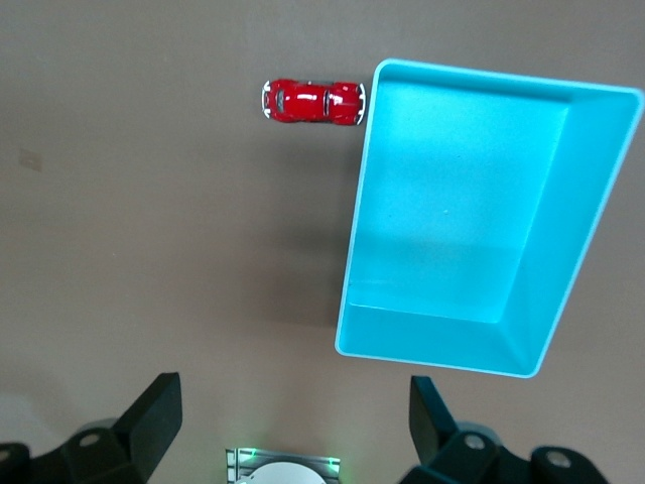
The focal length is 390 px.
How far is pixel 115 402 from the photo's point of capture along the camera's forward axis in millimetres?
646

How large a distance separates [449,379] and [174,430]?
52.4 cm

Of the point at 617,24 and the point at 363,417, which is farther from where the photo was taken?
the point at 363,417

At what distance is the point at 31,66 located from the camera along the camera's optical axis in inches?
17.89

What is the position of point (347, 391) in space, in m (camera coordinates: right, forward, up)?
(0.035, 0.608, -0.231)

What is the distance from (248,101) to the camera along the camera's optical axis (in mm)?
457

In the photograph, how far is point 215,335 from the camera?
0.582 m

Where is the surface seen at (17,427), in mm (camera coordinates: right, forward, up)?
(-540, 680, -322)

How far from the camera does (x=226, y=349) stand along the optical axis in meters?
0.591

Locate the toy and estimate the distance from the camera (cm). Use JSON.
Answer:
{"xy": [313, 101], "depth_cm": 41.9}

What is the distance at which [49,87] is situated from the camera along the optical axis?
1.517 ft

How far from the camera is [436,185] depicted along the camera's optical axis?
480mm

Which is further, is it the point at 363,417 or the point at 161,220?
the point at 363,417

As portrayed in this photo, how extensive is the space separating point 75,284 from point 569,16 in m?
0.707

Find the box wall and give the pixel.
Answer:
[355, 232]

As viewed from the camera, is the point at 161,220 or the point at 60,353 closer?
the point at 161,220

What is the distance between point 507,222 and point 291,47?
13.16 inches

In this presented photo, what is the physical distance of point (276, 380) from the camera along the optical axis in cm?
60.8

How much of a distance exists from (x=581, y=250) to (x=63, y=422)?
2.706 ft
